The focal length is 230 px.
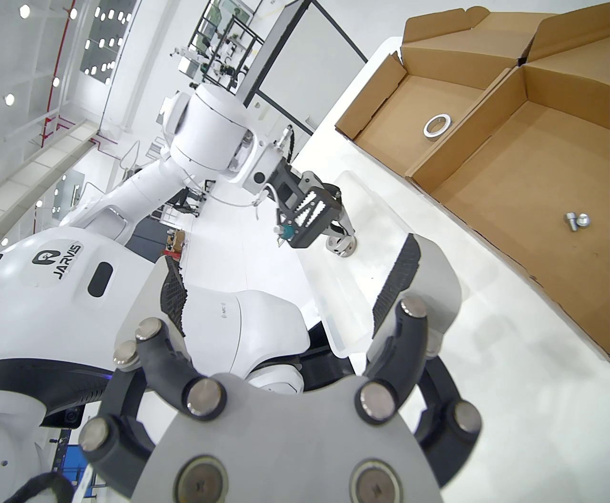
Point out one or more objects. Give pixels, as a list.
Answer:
- bolts (584, 220)

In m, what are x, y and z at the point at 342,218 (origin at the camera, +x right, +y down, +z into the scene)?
(0.078, -0.037, 0.348)

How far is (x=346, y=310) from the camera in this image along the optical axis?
1.525 feet

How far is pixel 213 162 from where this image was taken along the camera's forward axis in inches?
11.64

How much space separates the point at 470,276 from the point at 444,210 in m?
0.116

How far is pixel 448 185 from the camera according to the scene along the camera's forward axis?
1.227 feet

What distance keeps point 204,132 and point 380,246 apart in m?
0.359

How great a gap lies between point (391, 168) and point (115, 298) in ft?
1.859

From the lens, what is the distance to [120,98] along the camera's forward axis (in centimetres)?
516.6

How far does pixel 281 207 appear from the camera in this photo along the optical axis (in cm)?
27.3

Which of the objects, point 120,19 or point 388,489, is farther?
point 120,19

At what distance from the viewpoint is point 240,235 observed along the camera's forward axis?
300.4 centimetres

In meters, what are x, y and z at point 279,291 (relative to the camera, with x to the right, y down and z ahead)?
(-0.101, 0.397, 1.872)

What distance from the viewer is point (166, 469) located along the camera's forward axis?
0.141 ft

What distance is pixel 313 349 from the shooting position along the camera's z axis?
57.2 centimetres

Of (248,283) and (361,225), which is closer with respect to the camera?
(361,225)

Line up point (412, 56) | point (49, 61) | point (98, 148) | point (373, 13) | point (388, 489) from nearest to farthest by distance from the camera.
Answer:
point (388, 489)
point (412, 56)
point (373, 13)
point (49, 61)
point (98, 148)

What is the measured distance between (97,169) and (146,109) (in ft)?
6.310
